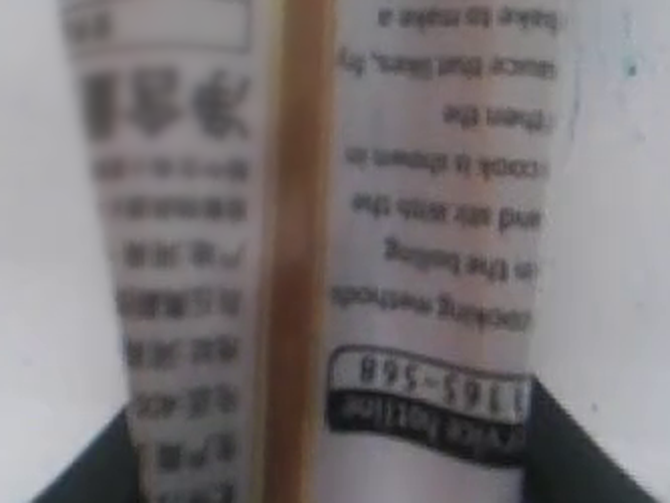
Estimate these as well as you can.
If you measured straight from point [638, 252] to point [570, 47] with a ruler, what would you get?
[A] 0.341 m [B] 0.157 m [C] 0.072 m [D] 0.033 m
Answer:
D
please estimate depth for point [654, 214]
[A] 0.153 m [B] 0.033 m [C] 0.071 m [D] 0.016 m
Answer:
A
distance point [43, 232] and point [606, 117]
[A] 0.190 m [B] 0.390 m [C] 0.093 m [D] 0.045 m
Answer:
C
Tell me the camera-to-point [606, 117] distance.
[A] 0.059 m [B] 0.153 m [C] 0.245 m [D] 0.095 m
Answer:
B
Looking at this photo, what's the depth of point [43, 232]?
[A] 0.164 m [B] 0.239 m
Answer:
A
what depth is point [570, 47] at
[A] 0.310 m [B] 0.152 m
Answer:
B
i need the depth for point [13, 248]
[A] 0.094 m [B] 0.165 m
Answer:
B
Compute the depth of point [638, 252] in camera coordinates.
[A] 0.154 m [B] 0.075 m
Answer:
A
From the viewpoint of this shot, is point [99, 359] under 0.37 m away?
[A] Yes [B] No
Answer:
A
